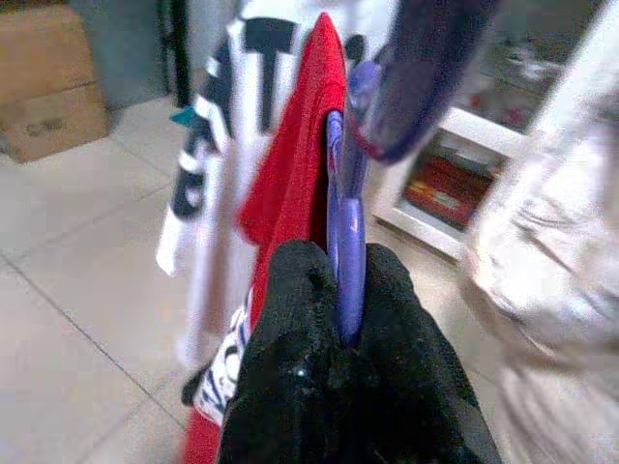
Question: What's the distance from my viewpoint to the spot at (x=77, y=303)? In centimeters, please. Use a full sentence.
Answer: The photo places the spot at (x=77, y=303) at a depth of 93.1 cm.

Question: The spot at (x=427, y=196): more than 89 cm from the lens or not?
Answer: yes

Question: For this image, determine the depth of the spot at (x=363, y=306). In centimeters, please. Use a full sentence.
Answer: From the viewpoint of this photo, the spot at (x=363, y=306) is 7.3 cm away.

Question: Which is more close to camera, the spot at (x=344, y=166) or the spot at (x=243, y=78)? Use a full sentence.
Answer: Comparing the spot at (x=344, y=166) and the spot at (x=243, y=78), the smaller distance from the camera belongs to the spot at (x=344, y=166).

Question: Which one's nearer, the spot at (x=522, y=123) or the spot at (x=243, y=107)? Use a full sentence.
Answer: Depth-wise, of the spot at (x=522, y=123) and the spot at (x=243, y=107), the nearer is the spot at (x=243, y=107).

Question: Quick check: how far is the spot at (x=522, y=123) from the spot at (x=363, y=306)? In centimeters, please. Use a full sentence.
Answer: The Euclidean distance from the spot at (x=522, y=123) to the spot at (x=363, y=306) measures 106.0 cm.

